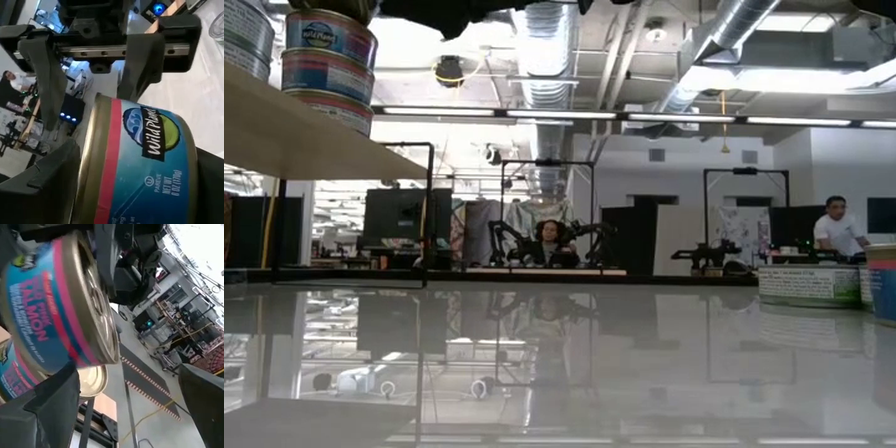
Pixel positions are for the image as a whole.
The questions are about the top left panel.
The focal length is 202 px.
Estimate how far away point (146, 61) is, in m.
0.161
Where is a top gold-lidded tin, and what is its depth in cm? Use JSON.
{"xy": [138, 168], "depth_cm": 7.6}
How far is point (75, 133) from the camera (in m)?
3.713
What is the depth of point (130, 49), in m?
0.164
